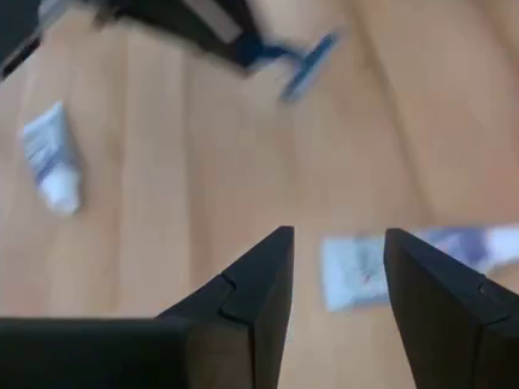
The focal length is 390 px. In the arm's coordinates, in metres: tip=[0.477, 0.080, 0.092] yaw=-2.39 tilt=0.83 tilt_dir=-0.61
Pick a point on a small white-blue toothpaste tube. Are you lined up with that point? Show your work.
Small white-blue toothpaste tube: pixel (46, 137)
Going straight down, the gripper lands at: (374, 291)
Offset right in the image ~ -0.218 m
Offset up in the image ~ 0.109 m
Image right, in the arm's axes = (cos(yaw), sin(yaw)) = (cos(-2.39), sin(-2.39)) = (-0.731, -0.683)
Image up, in the arm's axes = (-sin(yaw), cos(yaw)) = (0.683, -0.731)
Move = offset right * image right + offset up * image up = -0.218 * (-0.731, -0.683) + 0.109 * (0.683, -0.731) = (0.234, 0.069) m
New position = tip + move = (0.477, 0.080) + (0.234, 0.069) = (0.711, 0.149) m
Distance to move = sqrt(0.234**2 + 0.069**2) = 0.244 m
Lined up (within 0.02 m)? 0.244 >= 0.02, so no
